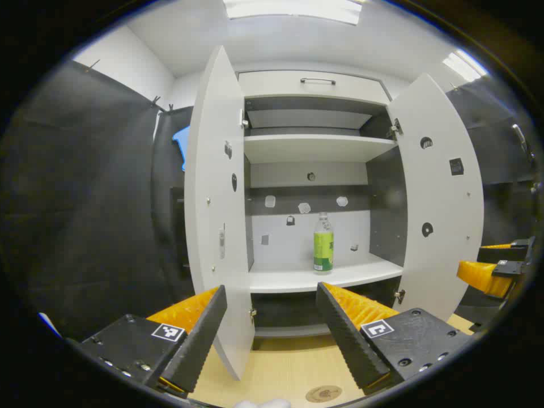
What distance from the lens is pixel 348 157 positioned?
0.608 metres

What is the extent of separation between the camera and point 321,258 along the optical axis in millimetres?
492

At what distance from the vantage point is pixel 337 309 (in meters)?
0.095

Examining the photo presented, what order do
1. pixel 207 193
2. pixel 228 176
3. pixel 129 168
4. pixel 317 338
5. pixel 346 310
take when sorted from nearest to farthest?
pixel 346 310
pixel 207 193
pixel 228 176
pixel 317 338
pixel 129 168

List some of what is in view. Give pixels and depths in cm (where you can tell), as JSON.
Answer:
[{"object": "white cabinet", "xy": [306, 148], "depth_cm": 53.0}, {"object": "round coaster", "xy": [323, 394]}, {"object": "wooden bench", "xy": [277, 370]}, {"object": "bottle", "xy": [323, 242], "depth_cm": 48.8}]

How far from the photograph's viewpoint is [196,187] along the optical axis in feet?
0.573

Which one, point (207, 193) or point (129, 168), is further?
point (129, 168)

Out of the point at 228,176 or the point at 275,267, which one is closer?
the point at 228,176

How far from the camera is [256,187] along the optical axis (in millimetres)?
669

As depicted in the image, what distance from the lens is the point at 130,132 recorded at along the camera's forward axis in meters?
0.684

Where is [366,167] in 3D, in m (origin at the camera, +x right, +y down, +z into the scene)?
(0.393, -0.174, 0.669)

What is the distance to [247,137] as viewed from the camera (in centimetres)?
45.5

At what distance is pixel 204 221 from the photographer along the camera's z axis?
0.190 meters

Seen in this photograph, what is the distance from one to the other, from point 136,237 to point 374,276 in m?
1.059

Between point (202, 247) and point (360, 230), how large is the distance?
65.6 centimetres

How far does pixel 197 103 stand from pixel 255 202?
0.509 m

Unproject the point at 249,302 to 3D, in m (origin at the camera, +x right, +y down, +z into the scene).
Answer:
(-0.056, 0.275, 0.381)

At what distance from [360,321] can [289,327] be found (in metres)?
0.507
